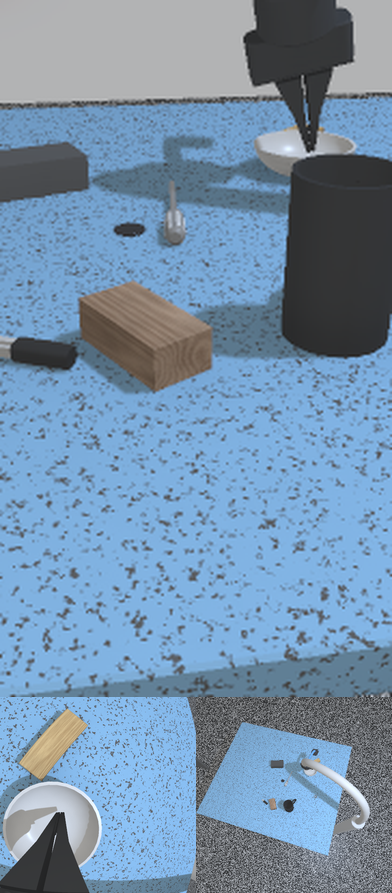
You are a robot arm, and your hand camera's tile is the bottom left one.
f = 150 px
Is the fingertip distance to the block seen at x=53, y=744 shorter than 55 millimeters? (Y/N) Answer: N
